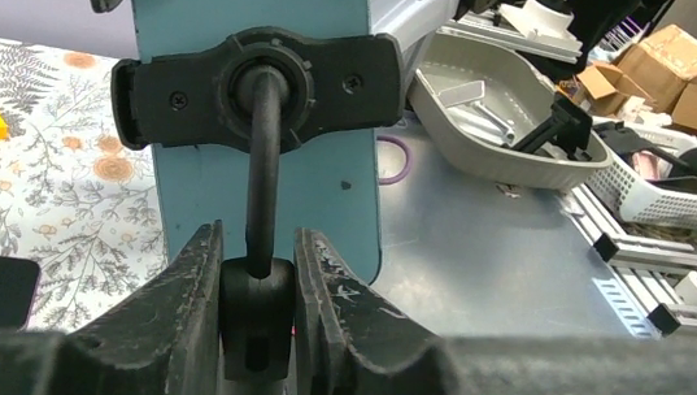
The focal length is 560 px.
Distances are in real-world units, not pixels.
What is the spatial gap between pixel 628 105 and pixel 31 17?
121.36 inches

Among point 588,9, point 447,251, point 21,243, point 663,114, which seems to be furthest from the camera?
point 663,114

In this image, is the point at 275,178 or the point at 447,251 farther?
the point at 447,251

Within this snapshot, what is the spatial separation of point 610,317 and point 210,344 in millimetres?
656

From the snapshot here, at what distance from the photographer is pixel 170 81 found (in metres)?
0.149

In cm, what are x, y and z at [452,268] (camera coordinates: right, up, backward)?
(10.8, -7.5, -62.1)

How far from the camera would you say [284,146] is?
0.149 metres

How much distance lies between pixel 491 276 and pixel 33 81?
565 mm

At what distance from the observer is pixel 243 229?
0.589ft

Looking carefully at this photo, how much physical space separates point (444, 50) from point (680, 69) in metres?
2.804

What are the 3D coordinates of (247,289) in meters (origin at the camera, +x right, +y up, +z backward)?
(-0.023, -0.020, -0.123)

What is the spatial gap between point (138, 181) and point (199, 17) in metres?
0.425

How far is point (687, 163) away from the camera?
132.3 centimetres

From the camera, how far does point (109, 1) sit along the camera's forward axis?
0.138 m

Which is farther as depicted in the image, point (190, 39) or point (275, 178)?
point (190, 39)

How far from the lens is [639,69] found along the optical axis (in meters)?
3.462

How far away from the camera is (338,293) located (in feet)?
0.317

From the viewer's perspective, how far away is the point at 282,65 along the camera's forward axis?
0.140 meters

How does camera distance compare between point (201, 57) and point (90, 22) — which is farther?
point (90, 22)

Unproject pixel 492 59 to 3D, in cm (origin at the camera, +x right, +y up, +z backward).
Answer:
(25.3, 24.8, -102.4)

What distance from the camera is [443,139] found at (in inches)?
30.67

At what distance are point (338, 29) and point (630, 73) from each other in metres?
3.813

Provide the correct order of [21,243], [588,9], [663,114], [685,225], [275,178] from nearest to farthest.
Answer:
[275,178]
[21,243]
[685,225]
[588,9]
[663,114]
